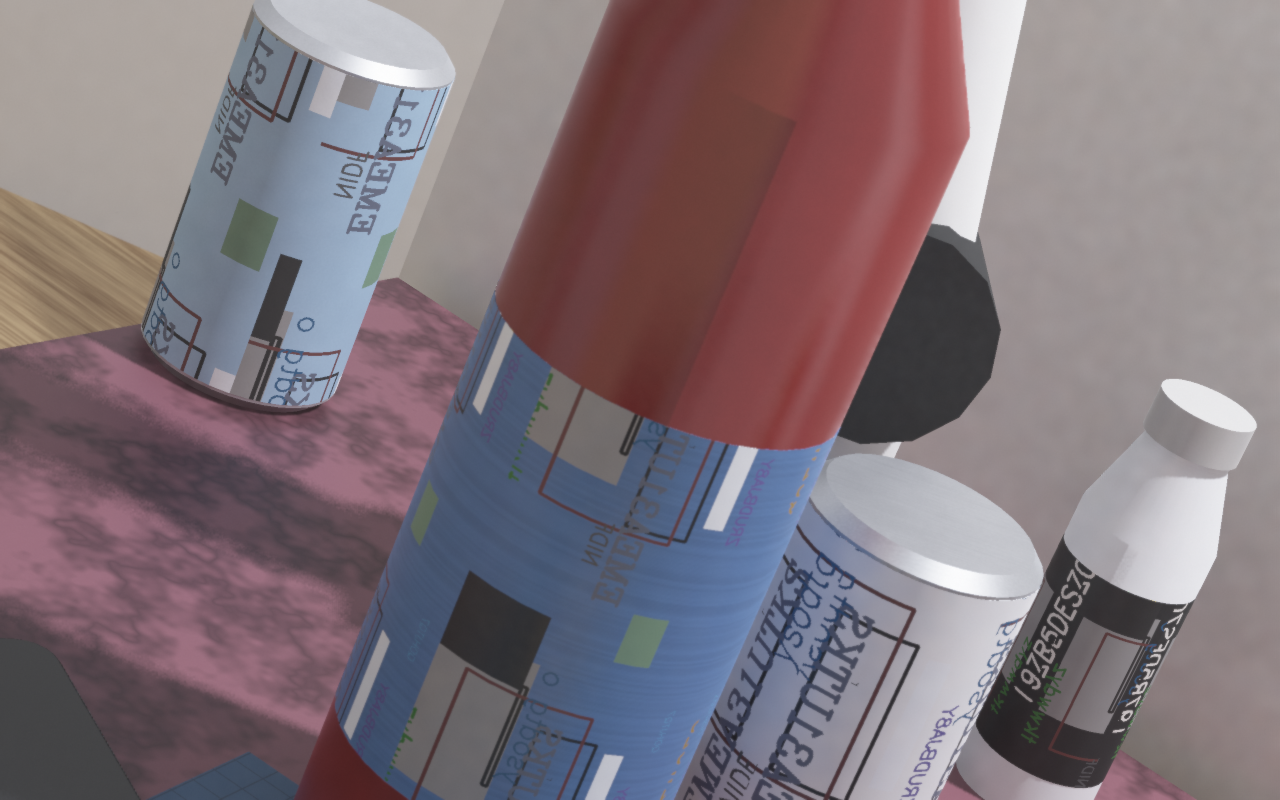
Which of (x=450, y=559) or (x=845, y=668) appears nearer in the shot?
(x=450, y=559)

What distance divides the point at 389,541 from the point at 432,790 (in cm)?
22.1

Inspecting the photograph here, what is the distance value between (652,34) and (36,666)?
24.4 centimetres

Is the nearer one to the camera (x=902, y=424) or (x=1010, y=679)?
(x=902, y=424)

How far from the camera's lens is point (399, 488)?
103.4cm

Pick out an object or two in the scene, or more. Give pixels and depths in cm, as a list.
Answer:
- can (296, 200): 101.2 cm

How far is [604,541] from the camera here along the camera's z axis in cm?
75.5

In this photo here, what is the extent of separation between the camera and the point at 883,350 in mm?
888

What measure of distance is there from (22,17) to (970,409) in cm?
244.7

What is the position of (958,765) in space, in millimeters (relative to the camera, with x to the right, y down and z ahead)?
(97, 111, 1005)

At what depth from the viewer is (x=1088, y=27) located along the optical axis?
105.5 cm

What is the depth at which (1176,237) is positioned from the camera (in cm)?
104.9

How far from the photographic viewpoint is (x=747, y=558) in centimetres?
77.0

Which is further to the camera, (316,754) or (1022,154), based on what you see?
(1022,154)

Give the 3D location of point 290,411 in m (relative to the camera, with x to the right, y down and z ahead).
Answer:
(-0.111, 0.004, 1.053)

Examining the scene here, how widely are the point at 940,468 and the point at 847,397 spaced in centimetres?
34.2

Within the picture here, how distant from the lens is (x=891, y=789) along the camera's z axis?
84.4 centimetres

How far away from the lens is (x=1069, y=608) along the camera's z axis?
97.0 centimetres
